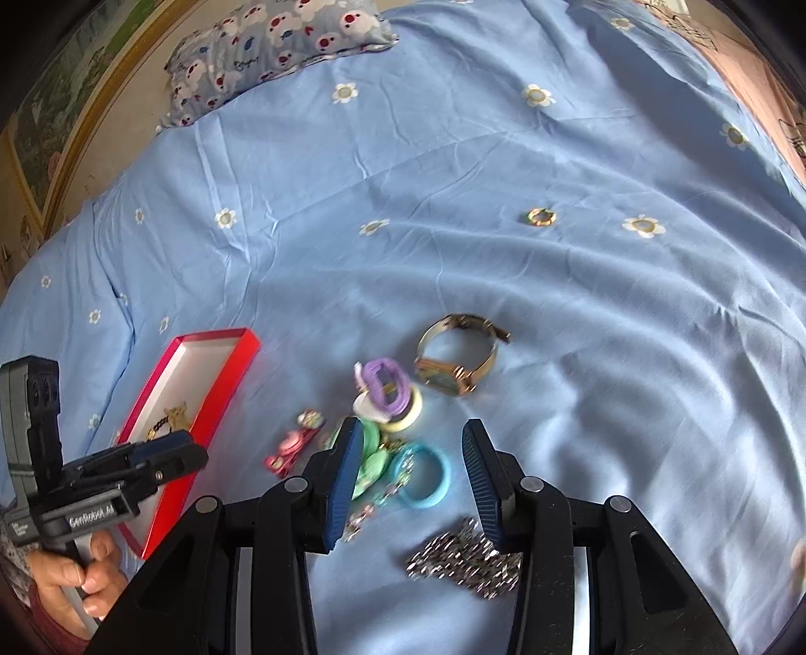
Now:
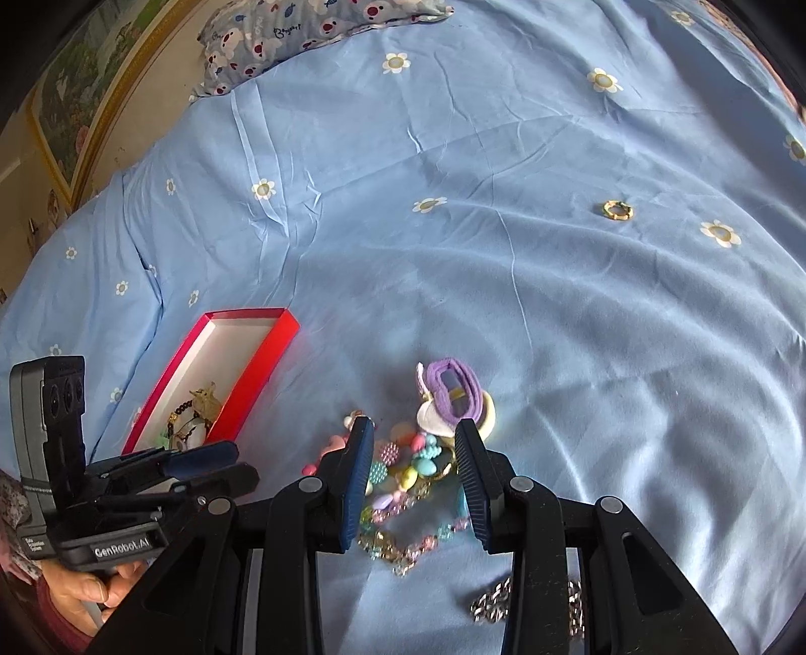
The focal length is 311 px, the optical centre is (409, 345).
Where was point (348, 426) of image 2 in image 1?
[300, 422]
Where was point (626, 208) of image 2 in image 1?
[549, 214]
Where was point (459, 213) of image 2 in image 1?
[399, 233]
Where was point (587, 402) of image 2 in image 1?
[499, 386]
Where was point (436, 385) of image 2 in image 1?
[371, 380]
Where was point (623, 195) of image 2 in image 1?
[549, 202]
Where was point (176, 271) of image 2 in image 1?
[146, 299]
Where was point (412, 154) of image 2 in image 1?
[360, 180]
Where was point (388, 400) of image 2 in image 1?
[335, 399]
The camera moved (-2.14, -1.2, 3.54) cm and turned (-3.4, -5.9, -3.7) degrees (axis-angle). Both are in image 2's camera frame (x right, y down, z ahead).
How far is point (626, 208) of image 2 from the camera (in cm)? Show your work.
Same point in image 1: (549, 214)
Lens distortion: too large to triangulate
Estimated depth ≈ 21.7 cm
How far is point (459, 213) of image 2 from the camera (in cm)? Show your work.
Same point in image 1: (399, 233)
Lens distortion: too large to triangulate
Estimated depth ≈ 31.1 cm
